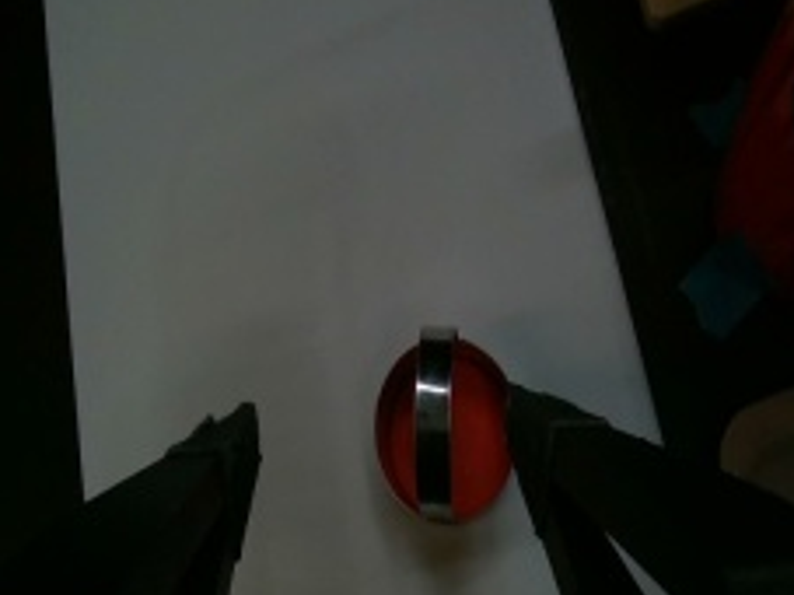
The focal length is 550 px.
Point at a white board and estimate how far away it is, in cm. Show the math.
Position in the image: (292, 190)
Edges: (75, 373), (613, 263)
Apparent size = √((613 − 75)² + (373 − 263)²) = 549 px
Physical size ≈ 26.9 cm
Depth = focal length × physical size ÷ apparent size = 550 × 26.9 ÷ 549 = 26.9 cm
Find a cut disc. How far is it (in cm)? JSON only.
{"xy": [484, 435], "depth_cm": 22.2}
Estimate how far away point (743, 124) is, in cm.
18.8
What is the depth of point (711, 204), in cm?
22.8
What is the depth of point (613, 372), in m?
0.23
